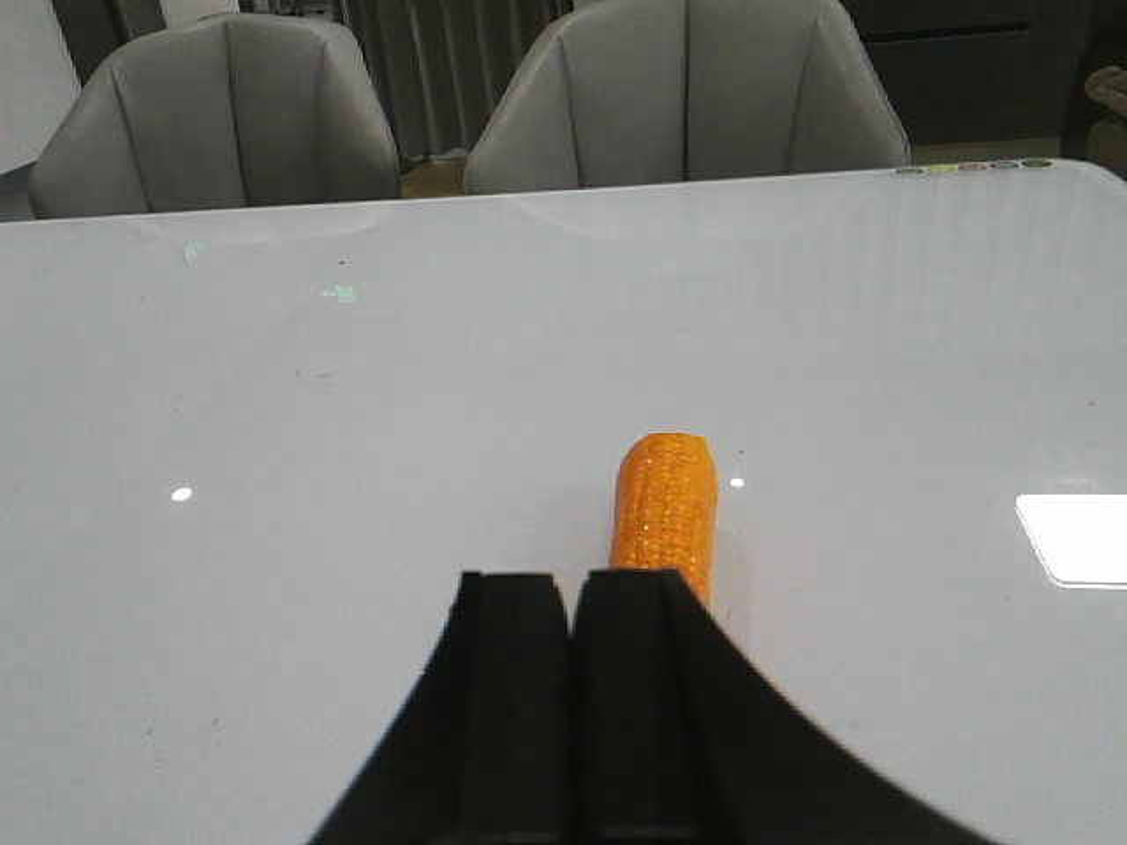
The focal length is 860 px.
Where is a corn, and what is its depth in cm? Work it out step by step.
Pixel: (666, 474)
Opposite edges: (616, 512), (713, 519)
Apparent size = √((713 − 616)² + (519 − 512)²) = 97 px
Actual size ≈ 3.9 cm
Depth = focal length × actual size / apparent size = 860 × 3.9 / 97 = 34.6 cm
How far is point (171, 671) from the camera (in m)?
0.347
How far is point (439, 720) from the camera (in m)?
0.087
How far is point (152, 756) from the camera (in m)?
0.313
